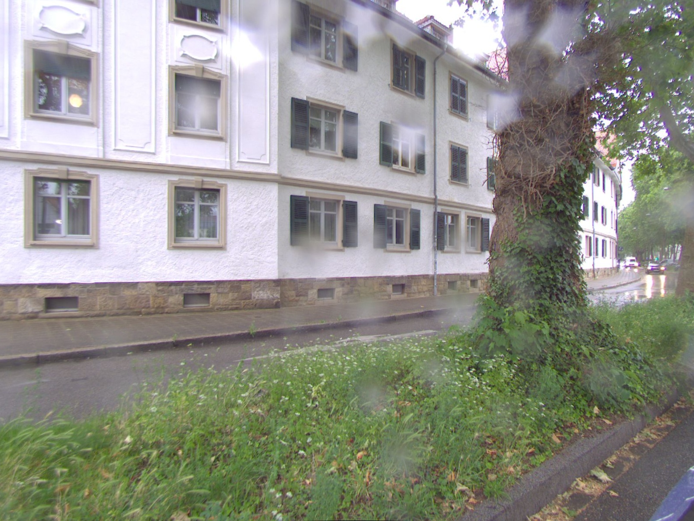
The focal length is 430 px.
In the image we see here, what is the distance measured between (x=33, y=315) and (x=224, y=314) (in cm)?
438

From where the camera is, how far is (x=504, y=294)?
478 cm

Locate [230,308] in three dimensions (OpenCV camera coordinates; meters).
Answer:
(-3.29, 1.30, 12.25)

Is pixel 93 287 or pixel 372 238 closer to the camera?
pixel 93 287

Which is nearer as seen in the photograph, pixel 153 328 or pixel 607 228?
pixel 153 328

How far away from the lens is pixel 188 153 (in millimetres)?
11865

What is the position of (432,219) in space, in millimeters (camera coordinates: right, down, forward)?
(3490, -1600, 17554)

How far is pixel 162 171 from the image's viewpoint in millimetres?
11615

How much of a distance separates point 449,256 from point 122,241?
1244 centimetres

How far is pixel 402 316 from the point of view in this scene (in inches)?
480

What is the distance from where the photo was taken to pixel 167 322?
10.1 m

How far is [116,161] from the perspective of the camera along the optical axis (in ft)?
36.6

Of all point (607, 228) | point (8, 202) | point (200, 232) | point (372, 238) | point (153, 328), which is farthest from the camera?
point (607, 228)

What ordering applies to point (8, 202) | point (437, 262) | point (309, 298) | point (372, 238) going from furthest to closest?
point (437, 262) > point (372, 238) > point (309, 298) > point (8, 202)

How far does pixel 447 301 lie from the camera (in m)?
15.1

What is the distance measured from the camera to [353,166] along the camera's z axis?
14.8 m

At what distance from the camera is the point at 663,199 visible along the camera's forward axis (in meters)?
44.5

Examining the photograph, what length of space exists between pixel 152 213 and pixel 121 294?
2167mm

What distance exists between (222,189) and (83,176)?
336 cm

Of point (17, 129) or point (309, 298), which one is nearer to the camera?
point (17, 129)

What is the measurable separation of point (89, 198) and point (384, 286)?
31.0 feet

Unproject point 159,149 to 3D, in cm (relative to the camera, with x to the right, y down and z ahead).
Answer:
(-501, -287, 1163)

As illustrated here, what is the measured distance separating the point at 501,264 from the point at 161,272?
31.4 ft
